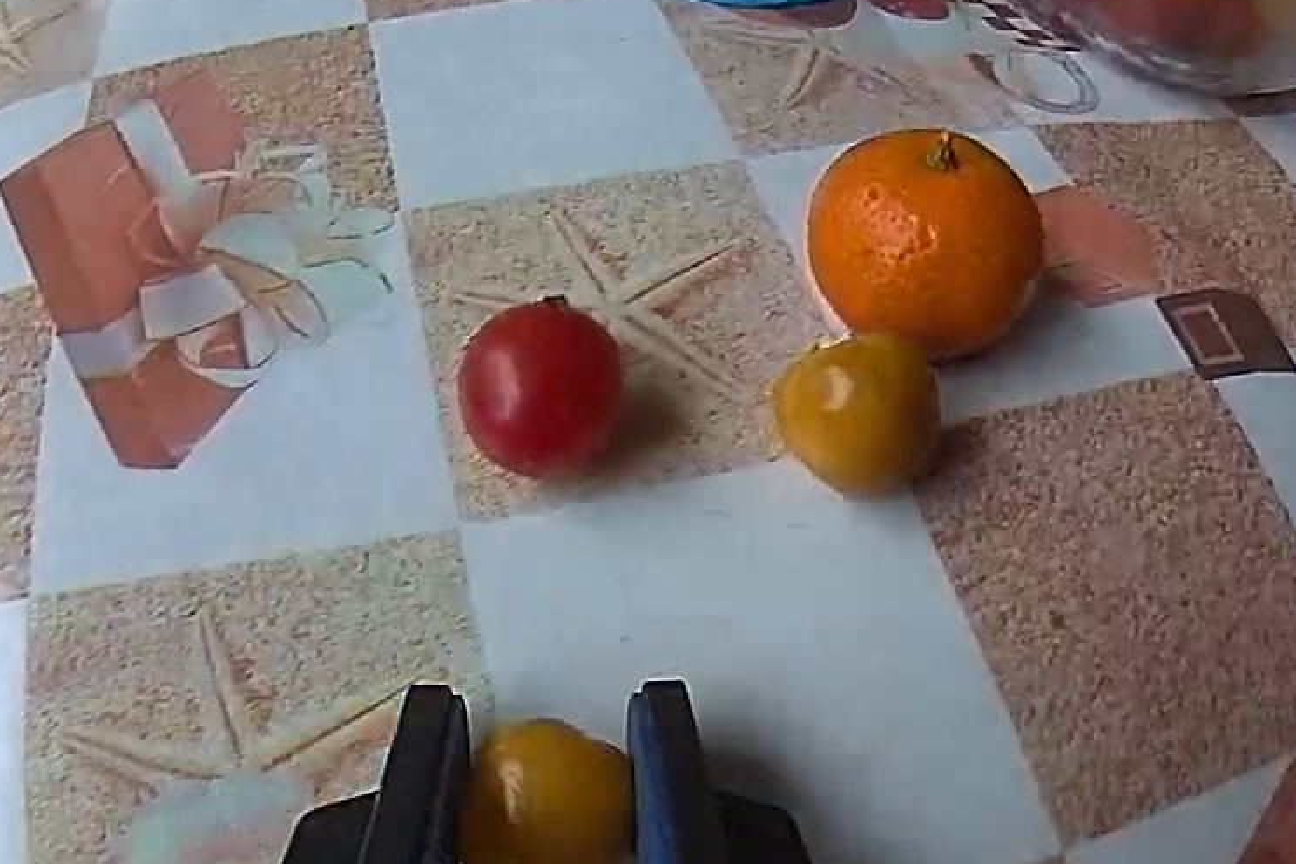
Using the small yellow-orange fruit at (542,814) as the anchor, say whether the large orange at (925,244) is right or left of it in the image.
right
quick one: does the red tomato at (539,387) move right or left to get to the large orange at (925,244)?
right
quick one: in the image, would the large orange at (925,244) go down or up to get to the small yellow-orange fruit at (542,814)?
down
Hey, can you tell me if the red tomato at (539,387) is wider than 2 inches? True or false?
false
